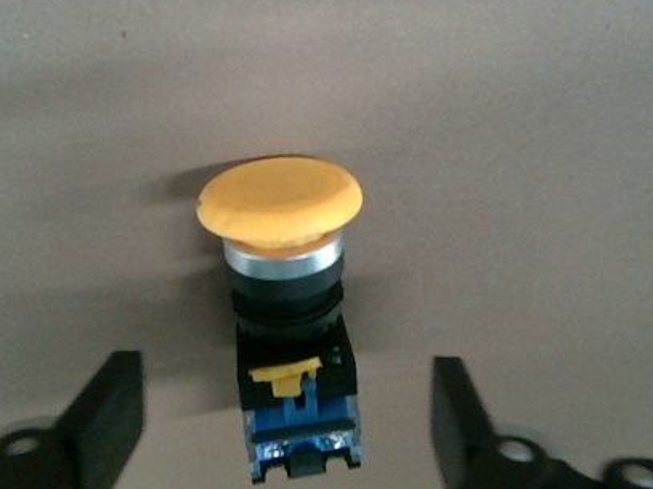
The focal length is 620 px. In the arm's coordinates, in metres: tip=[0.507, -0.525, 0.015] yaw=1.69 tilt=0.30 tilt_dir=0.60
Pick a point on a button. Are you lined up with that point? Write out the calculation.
Button: pixel (289, 305)
Going straight down, the gripper lands at: (286, 402)
Error right in the image ≈ 0.002 m
Error up in the image ≈ 0.034 m
Image right, in the arm's axes = (cos(yaw), sin(yaw)) = (cos(1.69), sin(1.69)) = (-0.119, 0.993)
Image up, in the arm's axes = (-sin(yaw), cos(yaw)) = (-0.993, -0.119)
Move = error right × image right + error up × image up = 0.002 × (-0.119, 0.993) + 0.034 × (-0.993, -0.119) = (-0.034, -0.002) m
New position = tip + move = (0.507, -0.525) + (-0.034, -0.002) = (0.473, -0.527) m
Distance to move = √((-0.034)² + (-0.002)²) = 0.034 m
Lined up (within 0.02 m)? 0.034 ≥ 0.02, so no
